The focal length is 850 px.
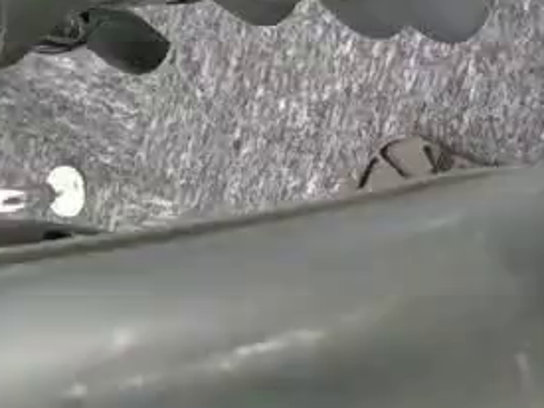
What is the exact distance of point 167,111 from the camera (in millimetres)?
810

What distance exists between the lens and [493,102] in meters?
0.658

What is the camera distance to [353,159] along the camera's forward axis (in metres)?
0.722

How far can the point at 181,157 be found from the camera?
810 mm

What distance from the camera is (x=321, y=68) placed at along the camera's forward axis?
28.58 inches

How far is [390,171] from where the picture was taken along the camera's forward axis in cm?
68.6

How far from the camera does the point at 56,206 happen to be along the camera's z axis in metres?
0.897
